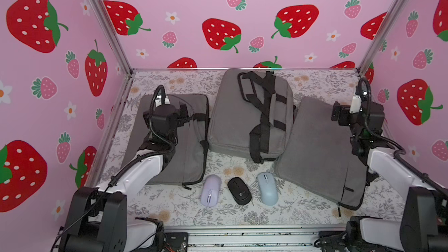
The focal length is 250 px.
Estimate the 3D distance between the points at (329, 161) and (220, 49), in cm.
68.3
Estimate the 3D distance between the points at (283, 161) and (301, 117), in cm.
21.8
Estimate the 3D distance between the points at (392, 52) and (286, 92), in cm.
47.2
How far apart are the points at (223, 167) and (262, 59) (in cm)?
56.4
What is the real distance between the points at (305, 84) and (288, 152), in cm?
39.9
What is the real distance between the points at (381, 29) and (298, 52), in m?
0.36
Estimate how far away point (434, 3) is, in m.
0.81
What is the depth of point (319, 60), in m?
1.25
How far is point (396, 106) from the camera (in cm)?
100.1
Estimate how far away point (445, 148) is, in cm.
78.1
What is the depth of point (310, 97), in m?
1.13
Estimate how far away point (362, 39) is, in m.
1.13
